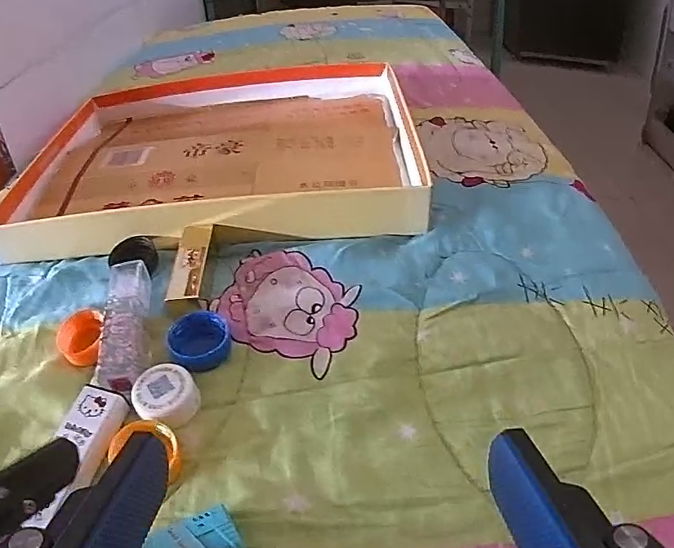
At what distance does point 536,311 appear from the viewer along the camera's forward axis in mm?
248

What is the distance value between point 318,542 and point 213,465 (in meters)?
0.055

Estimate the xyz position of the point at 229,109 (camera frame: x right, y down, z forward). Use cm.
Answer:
(-10.2, -15.9, 45.5)

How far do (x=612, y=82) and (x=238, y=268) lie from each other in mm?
2357

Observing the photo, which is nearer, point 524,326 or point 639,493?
point 639,493

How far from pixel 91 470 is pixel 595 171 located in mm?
1539

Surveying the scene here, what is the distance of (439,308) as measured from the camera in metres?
0.252

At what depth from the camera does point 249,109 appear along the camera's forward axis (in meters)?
0.448

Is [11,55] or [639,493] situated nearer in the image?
[639,493]

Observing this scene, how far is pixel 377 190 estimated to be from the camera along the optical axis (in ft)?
0.912

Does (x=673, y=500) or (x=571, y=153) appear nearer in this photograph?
(x=673, y=500)

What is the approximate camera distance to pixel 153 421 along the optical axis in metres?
0.199

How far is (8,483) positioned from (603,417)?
234 mm

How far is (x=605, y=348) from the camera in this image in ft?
0.738

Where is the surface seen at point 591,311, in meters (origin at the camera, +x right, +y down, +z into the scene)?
(0.137, 0.019, 0.244)

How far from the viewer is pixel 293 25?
28.55 inches

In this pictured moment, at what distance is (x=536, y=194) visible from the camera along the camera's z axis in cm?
32.7
